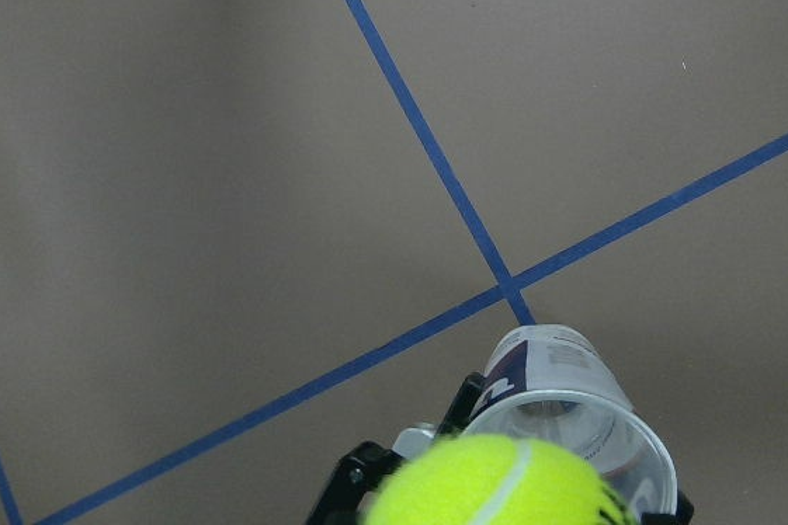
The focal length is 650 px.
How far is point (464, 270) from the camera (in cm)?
44.3
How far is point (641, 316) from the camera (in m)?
0.422
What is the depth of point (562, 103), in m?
0.443
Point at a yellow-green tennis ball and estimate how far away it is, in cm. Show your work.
Pixel: (481, 479)
Edges: (386, 480), (601, 480)
Size in the image = 601 - 386 = 215 px
Physical size ≈ 5.2 cm
Distance = focal length * physical size / size in the image = 650 * 5.2 / 215 = 15.7 cm
